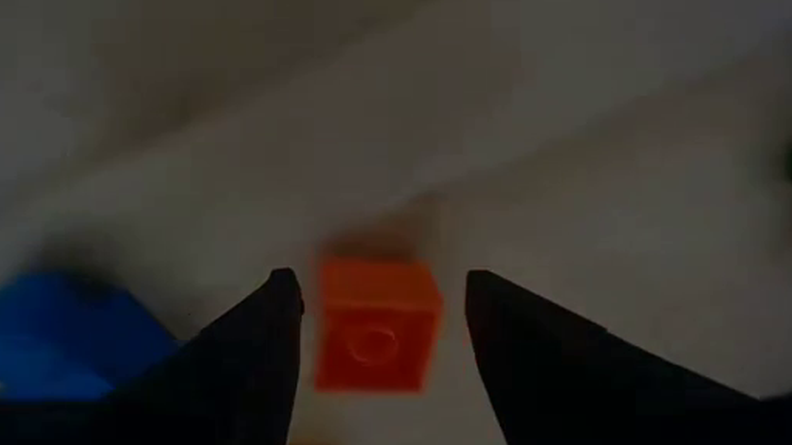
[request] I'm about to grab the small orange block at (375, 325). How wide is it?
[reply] 0.031 m
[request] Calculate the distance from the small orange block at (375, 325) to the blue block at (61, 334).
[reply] 0.077 m
